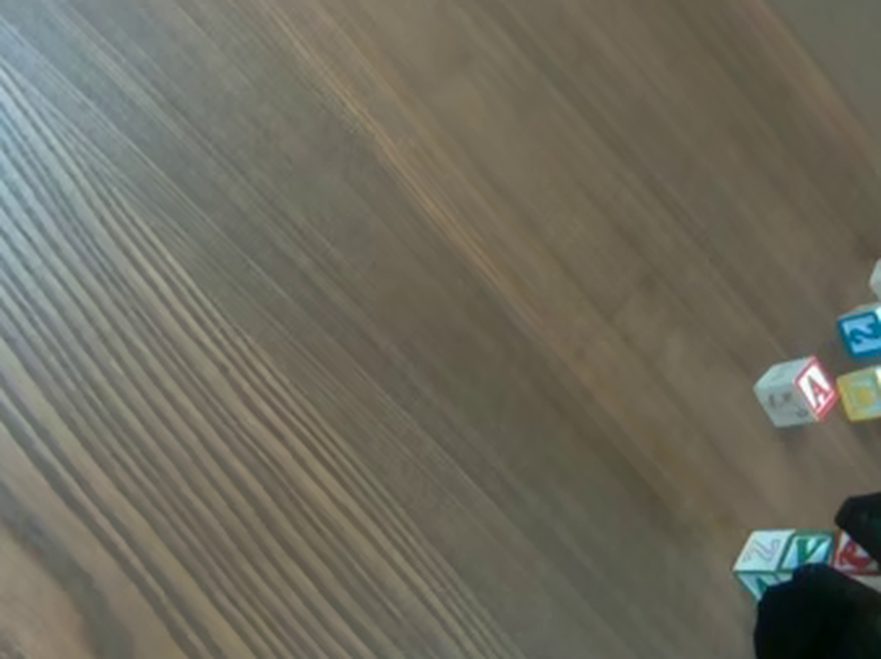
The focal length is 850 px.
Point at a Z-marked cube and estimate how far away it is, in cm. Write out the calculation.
Location: (796, 386)
Endpoints: (763, 404), (830, 382)
Apparent size = √((830 − 763)² + (404 − 382)²) = 71 px
True size ≈ 4.0 cm
Distance from the camera = focal length × true size ÷ apparent size = 850 × 4.0 ÷ 71 = 47.9 cm
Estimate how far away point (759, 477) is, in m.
0.50
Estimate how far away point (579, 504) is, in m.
0.44
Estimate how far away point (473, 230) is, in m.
0.45
